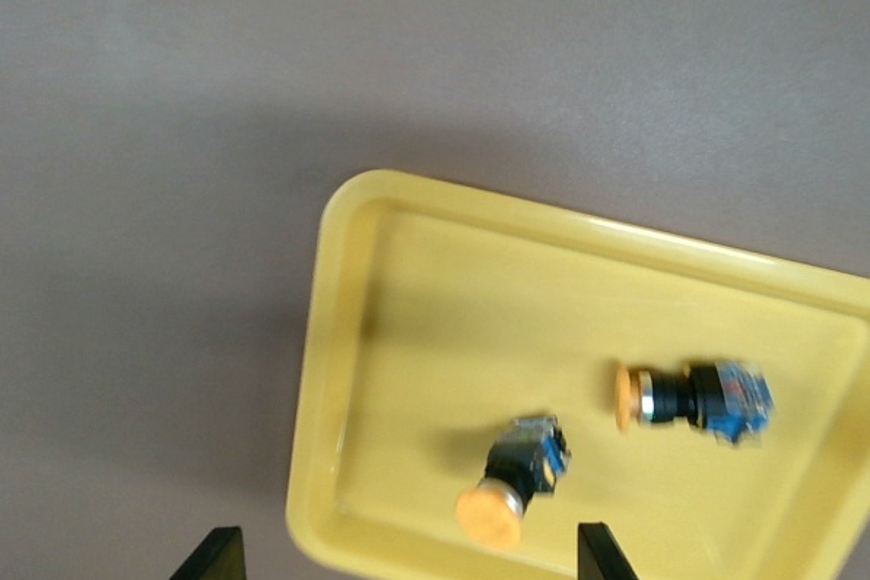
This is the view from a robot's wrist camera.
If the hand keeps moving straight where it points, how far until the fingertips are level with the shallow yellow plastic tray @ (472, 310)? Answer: approx. 18.0 cm
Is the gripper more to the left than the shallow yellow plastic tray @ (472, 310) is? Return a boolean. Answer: true
